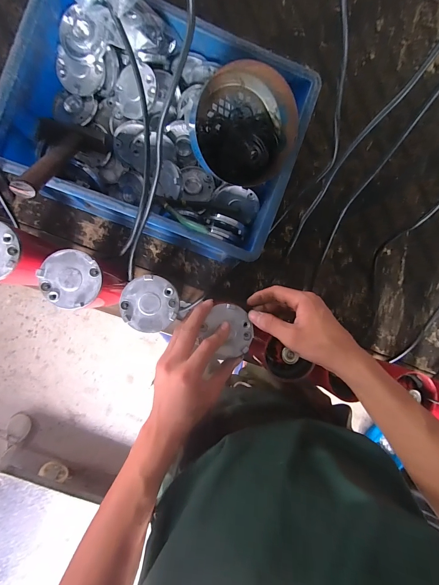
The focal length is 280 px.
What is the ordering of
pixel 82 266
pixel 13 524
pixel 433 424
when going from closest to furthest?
1. pixel 433 424
2. pixel 82 266
3. pixel 13 524

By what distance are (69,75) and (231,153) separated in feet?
0.928

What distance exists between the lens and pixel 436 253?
609 millimetres

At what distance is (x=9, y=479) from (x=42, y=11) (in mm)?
1469

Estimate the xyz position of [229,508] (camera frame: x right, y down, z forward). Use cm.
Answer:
(1.0, 20.4, 26.7)

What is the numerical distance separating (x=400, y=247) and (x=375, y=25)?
46.1 cm

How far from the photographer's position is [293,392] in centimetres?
50.0

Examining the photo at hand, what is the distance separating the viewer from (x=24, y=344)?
1.294 m

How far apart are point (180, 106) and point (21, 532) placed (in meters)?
1.609

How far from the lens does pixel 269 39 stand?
0.558 m

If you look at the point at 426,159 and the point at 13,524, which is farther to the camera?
the point at 13,524

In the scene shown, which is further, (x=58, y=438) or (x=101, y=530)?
(x=58, y=438)

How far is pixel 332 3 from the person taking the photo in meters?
0.570

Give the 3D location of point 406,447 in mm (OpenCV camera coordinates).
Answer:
(201, 166, 305)

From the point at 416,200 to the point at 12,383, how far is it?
1.632 meters

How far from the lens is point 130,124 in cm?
44.5

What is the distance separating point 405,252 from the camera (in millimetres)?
602

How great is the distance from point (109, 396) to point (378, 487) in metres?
1.262

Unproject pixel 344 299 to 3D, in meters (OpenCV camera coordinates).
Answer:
(0.258, 0.014, 0.585)

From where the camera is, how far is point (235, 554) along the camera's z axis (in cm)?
23.2

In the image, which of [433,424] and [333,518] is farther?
[433,424]

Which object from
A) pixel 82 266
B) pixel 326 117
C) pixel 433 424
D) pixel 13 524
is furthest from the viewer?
pixel 13 524

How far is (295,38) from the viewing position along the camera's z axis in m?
0.564
